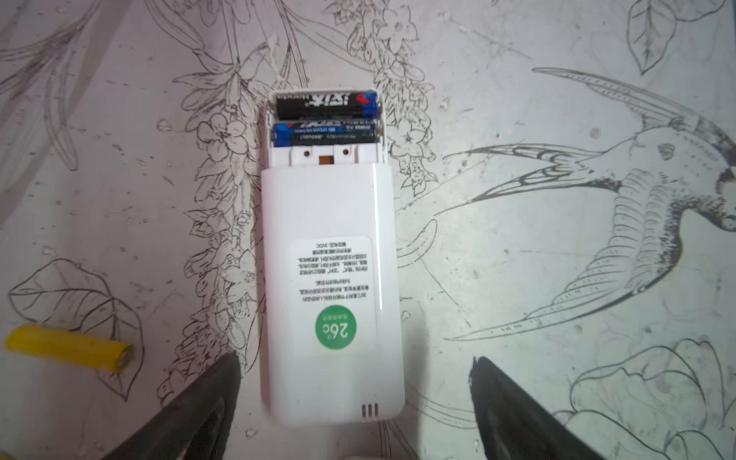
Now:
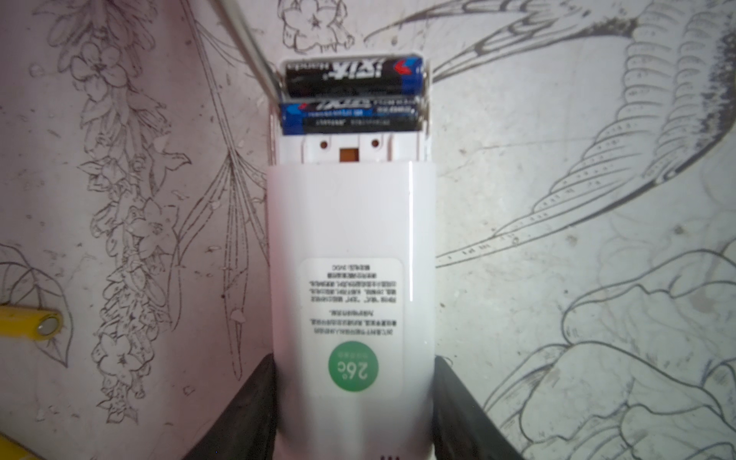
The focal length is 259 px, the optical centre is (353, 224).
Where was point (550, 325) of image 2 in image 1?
[562, 394]
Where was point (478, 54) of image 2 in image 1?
[521, 184]
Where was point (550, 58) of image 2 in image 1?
[568, 196]
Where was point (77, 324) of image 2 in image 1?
[148, 357]
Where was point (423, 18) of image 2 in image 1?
[486, 152]
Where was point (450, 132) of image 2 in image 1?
[498, 235]
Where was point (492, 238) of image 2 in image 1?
[524, 320]
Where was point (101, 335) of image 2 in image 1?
[171, 371]
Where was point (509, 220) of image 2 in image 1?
[536, 307]
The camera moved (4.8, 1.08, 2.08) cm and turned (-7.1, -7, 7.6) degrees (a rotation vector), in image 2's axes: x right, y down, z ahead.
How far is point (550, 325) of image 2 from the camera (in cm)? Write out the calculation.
Same point in image 1: (562, 394)
Lens distortion: small, but non-square pixels can throw off triangulation
Estimated depth ≈ 9.3 cm
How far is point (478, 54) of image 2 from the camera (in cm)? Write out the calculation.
Same point in image 1: (521, 184)
Lens distortion: small, but non-square pixels can throw off triangulation
Estimated depth ≈ 8.9 cm
